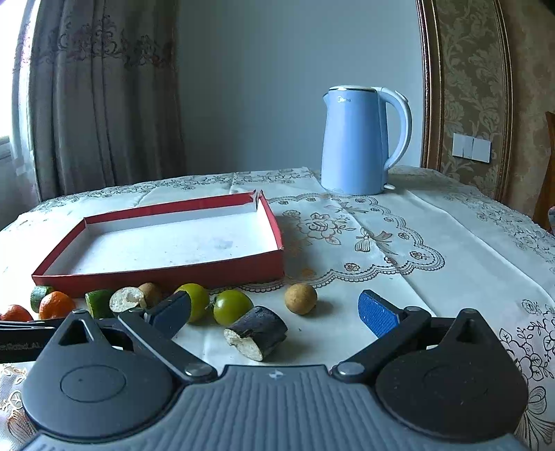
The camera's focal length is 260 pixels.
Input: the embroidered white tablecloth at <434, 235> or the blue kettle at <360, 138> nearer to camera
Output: the embroidered white tablecloth
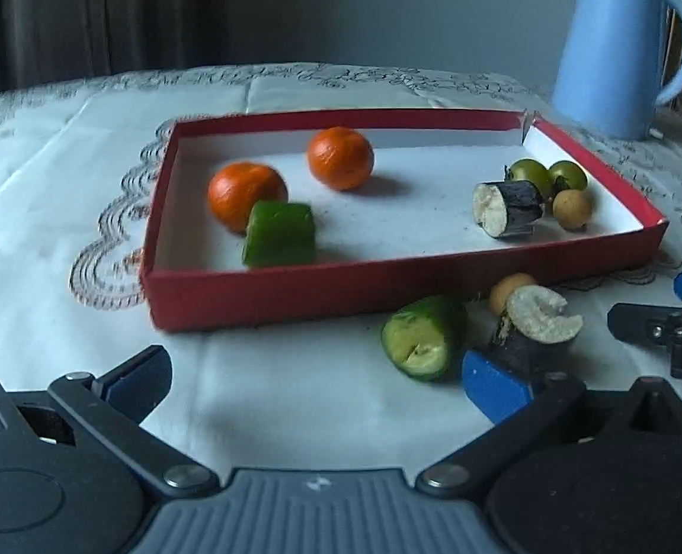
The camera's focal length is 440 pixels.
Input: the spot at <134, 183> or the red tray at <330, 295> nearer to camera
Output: the red tray at <330, 295>
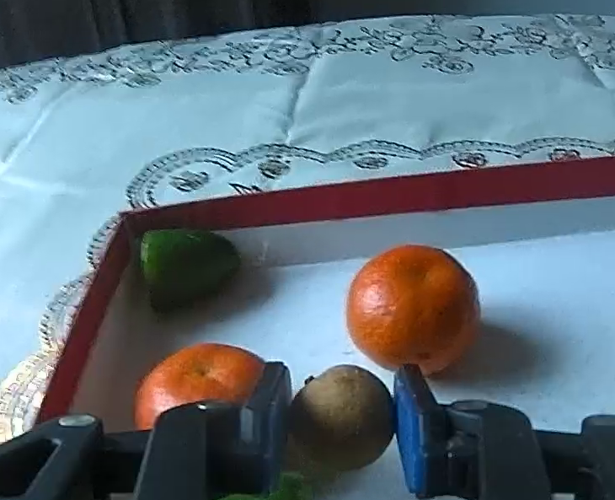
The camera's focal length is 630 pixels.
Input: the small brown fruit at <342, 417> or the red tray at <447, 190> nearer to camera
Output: the small brown fruit
